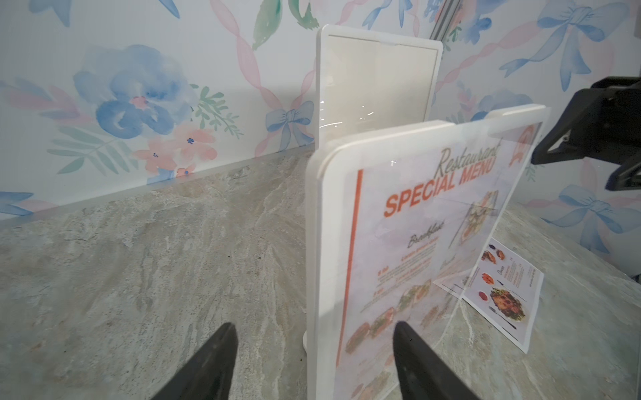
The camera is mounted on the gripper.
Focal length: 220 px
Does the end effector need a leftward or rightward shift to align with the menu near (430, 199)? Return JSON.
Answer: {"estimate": "right"}
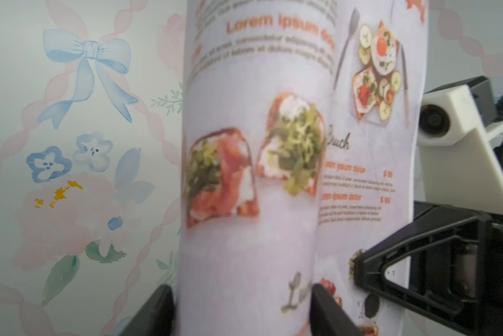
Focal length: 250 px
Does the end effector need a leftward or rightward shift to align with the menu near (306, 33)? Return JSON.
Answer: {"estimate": "right"}
